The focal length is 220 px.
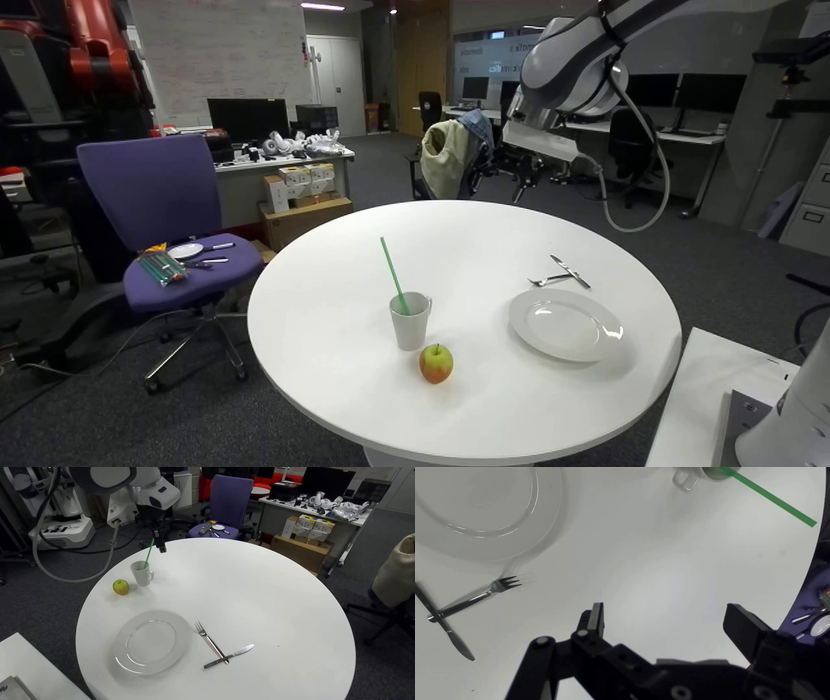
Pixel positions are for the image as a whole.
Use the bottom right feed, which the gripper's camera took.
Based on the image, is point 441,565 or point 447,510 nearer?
point 447,510

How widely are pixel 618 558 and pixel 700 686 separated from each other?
1.331 feet

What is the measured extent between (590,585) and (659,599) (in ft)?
0.594

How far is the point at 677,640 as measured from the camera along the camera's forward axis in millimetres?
645

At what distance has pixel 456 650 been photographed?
1.498 feet

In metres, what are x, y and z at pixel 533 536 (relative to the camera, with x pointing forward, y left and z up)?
(0.388, 0.150, 0.082)

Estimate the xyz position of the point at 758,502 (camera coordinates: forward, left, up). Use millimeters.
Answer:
(513, -322, 187)

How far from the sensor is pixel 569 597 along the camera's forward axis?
479 millimetres

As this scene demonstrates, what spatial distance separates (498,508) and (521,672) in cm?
35.3

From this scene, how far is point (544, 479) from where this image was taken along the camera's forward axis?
0.357 m

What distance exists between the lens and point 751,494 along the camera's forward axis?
0.498 meters

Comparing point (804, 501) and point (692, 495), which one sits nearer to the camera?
point (692, 495)

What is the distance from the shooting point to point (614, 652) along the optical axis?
92 mm

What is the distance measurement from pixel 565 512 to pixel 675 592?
326mm

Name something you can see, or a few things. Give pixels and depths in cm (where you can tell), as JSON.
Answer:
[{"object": "fork", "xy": [477, 598], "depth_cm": 41.9}, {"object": "knife", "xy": [445, 624], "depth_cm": 42.2}, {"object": "green straw", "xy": [772, 497]}, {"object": "plate", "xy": [548, 502], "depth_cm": 37.3}, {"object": "table", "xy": [648, 564], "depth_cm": 50.0}]

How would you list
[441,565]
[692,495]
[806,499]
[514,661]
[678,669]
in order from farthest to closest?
[806,499] → [514,661] → [692,495] → [441,565] → [678,669]

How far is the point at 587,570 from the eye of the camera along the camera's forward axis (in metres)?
0.464

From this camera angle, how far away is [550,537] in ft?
1.353
